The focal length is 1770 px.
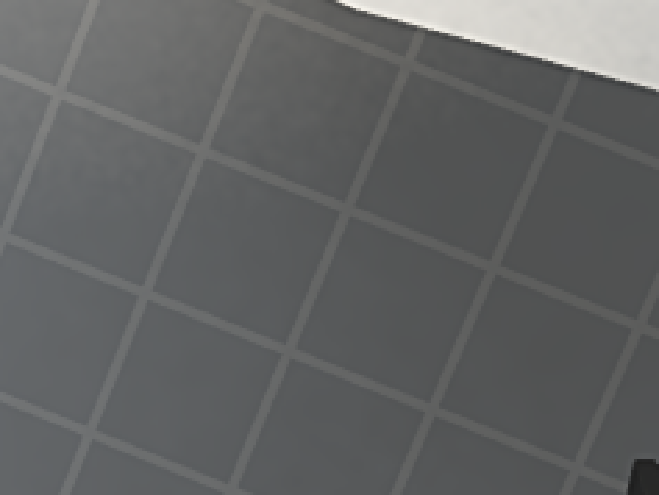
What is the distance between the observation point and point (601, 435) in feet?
0.49

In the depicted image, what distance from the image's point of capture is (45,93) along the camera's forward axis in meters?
0.14

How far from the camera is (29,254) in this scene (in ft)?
0.48

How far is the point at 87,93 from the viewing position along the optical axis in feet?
0.48

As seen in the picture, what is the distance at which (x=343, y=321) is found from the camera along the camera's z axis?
14.8cm

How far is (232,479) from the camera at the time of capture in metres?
0.15

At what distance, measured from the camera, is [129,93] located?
145 mm

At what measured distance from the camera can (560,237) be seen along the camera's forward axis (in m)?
0.15
